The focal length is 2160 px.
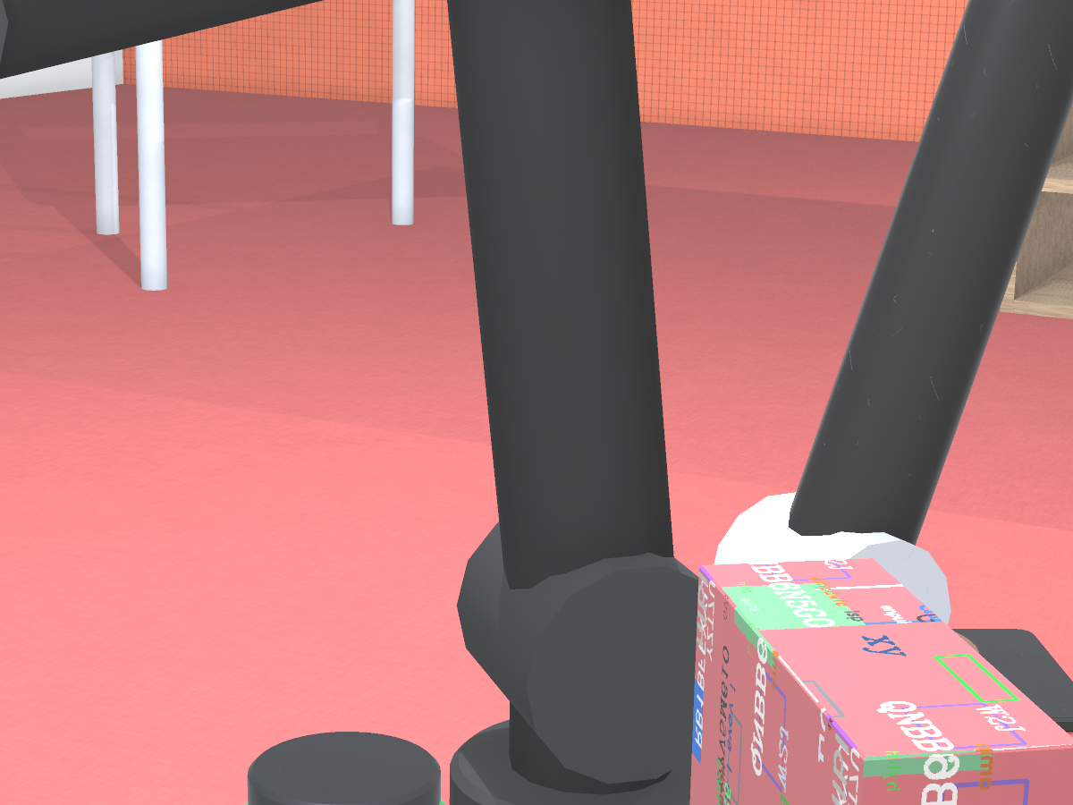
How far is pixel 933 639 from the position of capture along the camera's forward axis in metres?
0.639

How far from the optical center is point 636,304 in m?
0.943

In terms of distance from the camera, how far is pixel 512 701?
97.9 centimetres

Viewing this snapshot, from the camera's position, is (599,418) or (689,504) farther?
(689,504)

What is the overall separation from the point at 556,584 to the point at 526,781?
0.105 meters

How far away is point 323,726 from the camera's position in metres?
1.150

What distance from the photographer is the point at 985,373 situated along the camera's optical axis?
2.015 metres

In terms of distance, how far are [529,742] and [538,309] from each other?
0.208 meters

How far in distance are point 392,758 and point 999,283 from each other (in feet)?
0.971

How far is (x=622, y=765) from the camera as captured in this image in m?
0.967

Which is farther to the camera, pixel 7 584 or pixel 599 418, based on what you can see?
pixel 7 584

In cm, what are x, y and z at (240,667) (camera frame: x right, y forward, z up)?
(-16.9, 123.3, -15.1)

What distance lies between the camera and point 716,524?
5.004ft

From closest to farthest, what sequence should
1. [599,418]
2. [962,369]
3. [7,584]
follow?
1. [962,369]
2. [599,418]
3. [7,584]

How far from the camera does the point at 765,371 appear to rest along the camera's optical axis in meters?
2.005

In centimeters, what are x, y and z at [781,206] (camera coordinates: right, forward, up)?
(34.4, 303.0, 27.5)

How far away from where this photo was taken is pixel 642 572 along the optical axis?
37.32 inches

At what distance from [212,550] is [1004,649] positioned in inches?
20.68

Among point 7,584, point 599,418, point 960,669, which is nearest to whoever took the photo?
point 960,669

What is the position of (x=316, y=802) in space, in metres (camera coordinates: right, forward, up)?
(-0.082, 0.803, -0.149)

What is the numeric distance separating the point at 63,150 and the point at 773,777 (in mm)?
3004

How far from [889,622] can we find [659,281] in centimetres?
180.4
